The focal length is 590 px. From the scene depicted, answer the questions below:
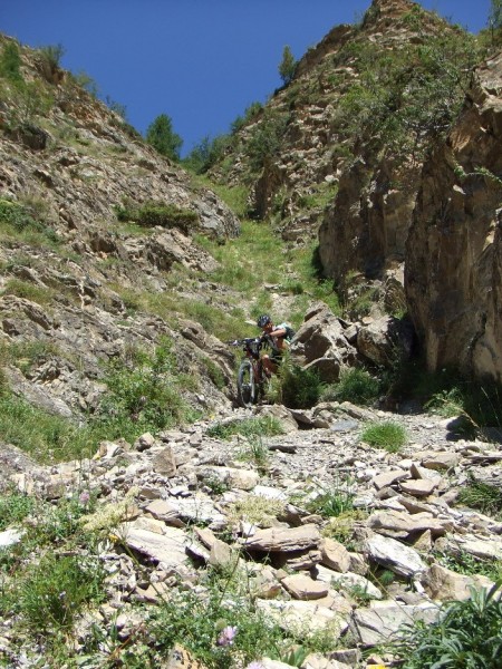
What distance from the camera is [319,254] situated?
18.1 m

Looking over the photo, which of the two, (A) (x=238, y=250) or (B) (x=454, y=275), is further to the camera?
(A) (x=238, y=250)

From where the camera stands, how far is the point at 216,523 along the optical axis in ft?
10.8

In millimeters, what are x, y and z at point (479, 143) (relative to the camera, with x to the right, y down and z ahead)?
(3122, -2618, 8055)

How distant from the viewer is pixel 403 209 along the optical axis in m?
12.5

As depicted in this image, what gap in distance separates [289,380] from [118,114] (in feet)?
69.5

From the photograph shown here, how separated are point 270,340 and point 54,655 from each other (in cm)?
737

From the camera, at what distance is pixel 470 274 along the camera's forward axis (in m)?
8.17

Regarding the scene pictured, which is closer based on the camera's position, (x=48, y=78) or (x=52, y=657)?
(x=52, y=657)

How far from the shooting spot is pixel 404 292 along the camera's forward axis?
10875 millimetres

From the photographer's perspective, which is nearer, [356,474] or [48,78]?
[356,474]

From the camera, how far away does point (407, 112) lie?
11.3 metres

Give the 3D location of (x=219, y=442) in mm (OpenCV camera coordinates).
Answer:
(-319, 1082, 5914)

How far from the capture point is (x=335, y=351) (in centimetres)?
978

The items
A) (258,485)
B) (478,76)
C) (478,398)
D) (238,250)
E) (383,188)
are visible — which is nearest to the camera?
(258,485)

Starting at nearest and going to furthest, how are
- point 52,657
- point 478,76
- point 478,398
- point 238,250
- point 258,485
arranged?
point 52,657, point 258,485, point 478,398, point 478,76, point 238,250

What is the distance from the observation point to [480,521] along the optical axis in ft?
11.6

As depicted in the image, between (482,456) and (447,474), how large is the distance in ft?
1.57

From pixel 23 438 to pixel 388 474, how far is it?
126 inches

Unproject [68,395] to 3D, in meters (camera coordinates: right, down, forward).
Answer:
(-2.15, 0.72, 6.95)

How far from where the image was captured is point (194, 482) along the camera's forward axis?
4055mm

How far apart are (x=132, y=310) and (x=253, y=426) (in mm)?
4917

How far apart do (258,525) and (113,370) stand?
499 cm
